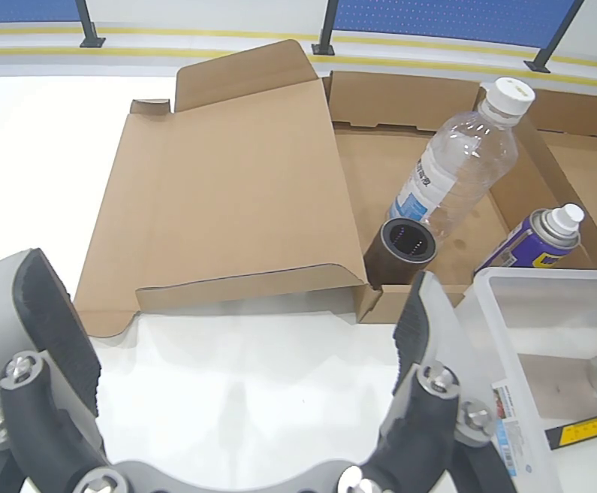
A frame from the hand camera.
the blue spray can at (532,237) z distance from camera (millimetres):
337
the point at (515,389) z distance from camera (millimetres):
247
the black cylinder at (401,252) z distance from camera (millimetres):
323
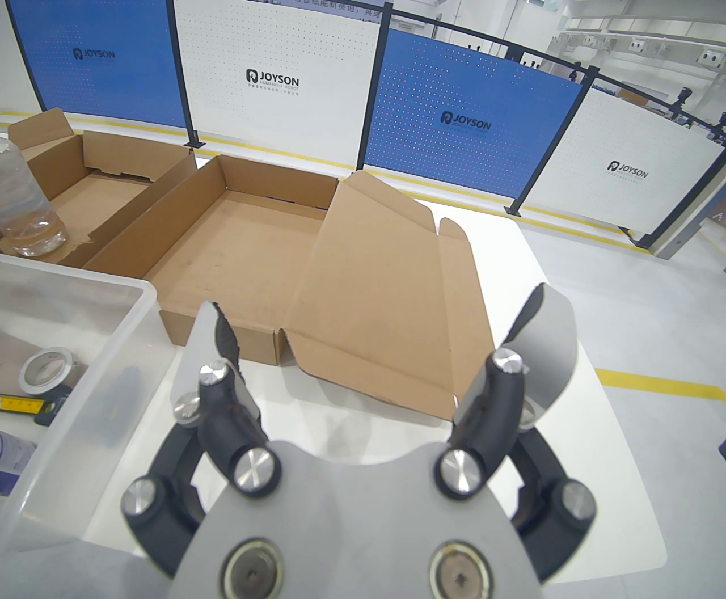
the point at (546,201) z distance from camera (millimetres):
2408
the point at (199,60) z distance from camera (millimetres):
1926
the point at (637,110) z distance from camera (millimetres):
1798
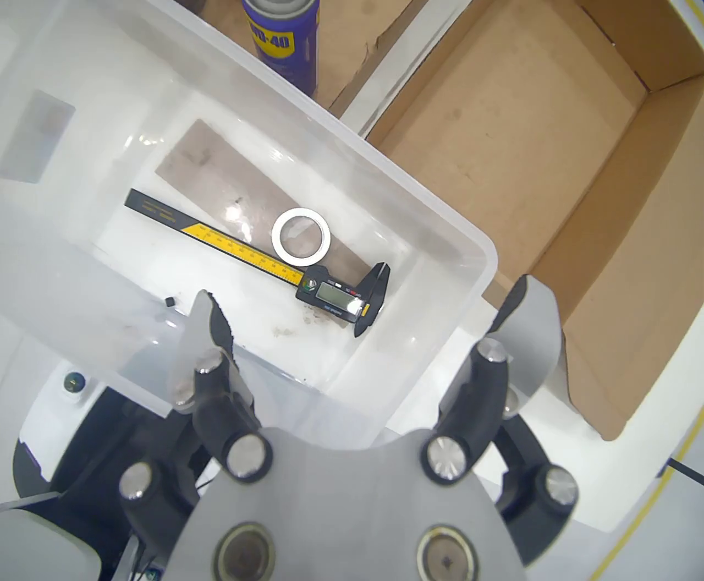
the point at (401,218) z distance from camera (millimetres):
198
the flat grey plate at (219,169) z distance from camera (millimetres):
221
the black-and-yellow digital caliper at (263,262) z distance from camera (millimetres):
227
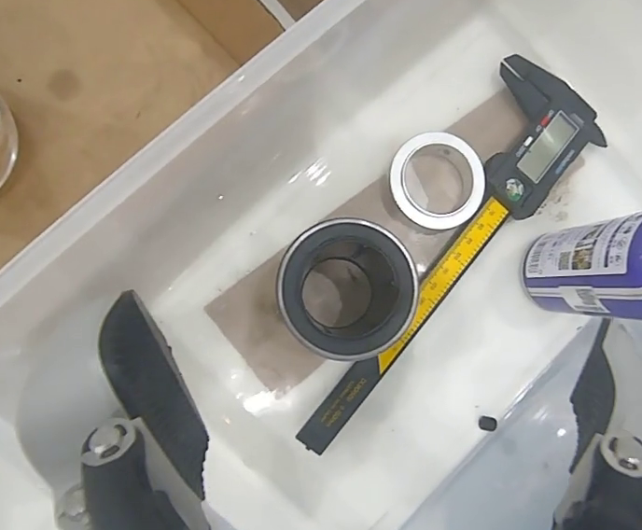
the brown sheet at (251,335) z distance from camera (millimetres):
227
the point at (210,134) z distance from camera (millimetres):
140
the point at (421,279) z distance from camera (millimetres):
229
